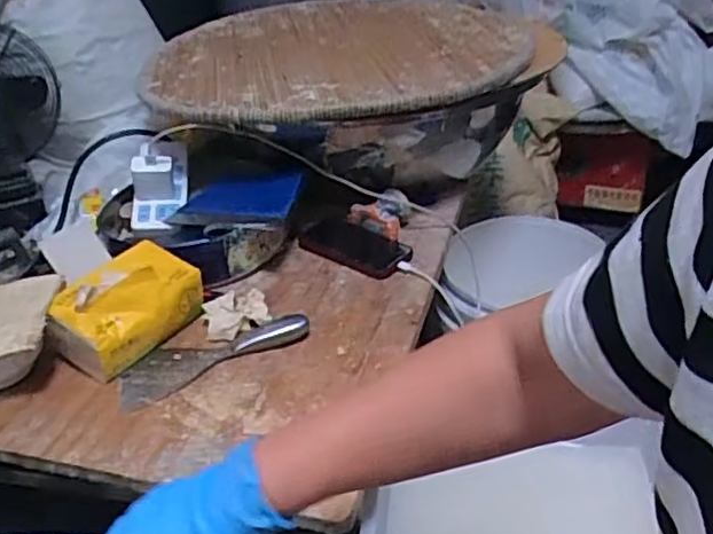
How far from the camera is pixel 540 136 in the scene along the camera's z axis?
5.494ft

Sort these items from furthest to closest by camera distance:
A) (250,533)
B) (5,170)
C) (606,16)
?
(606,16), (5,170), (250,533)

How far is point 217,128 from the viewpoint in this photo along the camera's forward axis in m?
0.936

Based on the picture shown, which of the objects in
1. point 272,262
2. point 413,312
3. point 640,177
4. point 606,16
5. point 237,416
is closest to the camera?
point 237,416

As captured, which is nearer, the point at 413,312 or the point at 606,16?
the point at 413,312

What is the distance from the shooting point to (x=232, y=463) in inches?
18.25

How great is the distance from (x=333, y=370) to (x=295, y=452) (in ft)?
1.023

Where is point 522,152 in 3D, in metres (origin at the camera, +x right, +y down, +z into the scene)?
(0.401, -0.276, 1.661)

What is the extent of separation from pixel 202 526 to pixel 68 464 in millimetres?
303

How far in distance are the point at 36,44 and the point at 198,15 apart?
30.87 inches

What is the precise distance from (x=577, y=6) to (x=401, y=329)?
1130 mm

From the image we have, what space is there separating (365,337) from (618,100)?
113.0cm

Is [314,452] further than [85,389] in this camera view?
No

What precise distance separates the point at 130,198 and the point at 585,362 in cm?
82.2

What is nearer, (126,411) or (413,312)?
(126,411)

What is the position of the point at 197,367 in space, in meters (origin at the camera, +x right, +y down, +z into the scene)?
(-0.178, 0.112, 0.776)

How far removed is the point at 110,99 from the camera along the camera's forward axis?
47.76 inches

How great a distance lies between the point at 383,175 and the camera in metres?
1.024

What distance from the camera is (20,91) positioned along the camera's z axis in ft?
3.577

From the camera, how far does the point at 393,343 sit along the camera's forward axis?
795mm

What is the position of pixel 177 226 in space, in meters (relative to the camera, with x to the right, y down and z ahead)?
(-0.249, -0.057, 0.956)

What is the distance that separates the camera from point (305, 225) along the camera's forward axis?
1.016 m

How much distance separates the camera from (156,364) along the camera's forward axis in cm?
78.3
